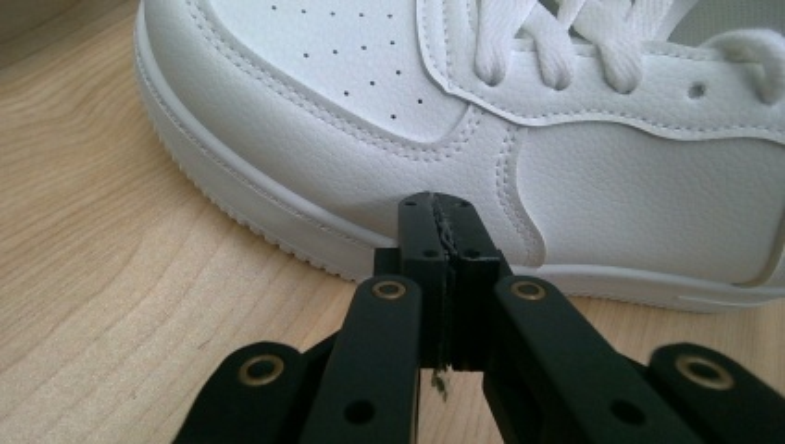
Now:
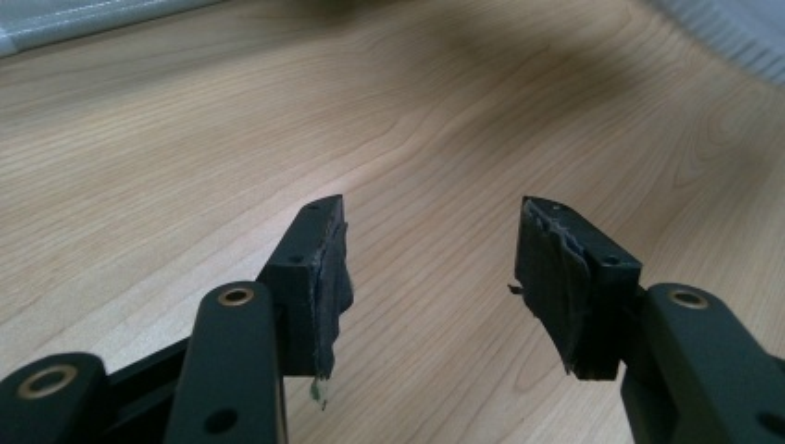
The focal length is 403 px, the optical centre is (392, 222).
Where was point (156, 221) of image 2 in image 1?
out of view
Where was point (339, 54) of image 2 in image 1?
[9, 133]
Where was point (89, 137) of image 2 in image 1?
out of view
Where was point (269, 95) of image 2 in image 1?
out of view
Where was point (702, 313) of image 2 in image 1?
on the gripper
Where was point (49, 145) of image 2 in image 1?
out of view
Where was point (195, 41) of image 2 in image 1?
out of view
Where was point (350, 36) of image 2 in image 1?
[36, 87]
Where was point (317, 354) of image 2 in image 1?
on the gripper
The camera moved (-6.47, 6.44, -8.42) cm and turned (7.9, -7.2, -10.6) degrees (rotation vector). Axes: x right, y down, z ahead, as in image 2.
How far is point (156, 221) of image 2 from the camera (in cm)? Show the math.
Match in image 1: out of view, so can't triangulate
Estimated depth: about 15.0 cm
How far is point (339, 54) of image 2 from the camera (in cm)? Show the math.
Match in image 1: (9, 133)
Lens distortion: small
With the camera's turn undone = (9, 133) rotated by (-7.9, 7.2, 10.6) degrees = (119, 140)
Shift in x = 119 - 339 = -220 px
Pixels from centre = 119 - 392 = -273 px
Depth = (focal length * move right - pixels from centre * move ahead) / shift = (403 * (-6.47) - (-273) * (-8.42)) / (-220) = (-2607.41 - 2298.66) / (-220) = -4906.07 / (-220) = 22.3 cm
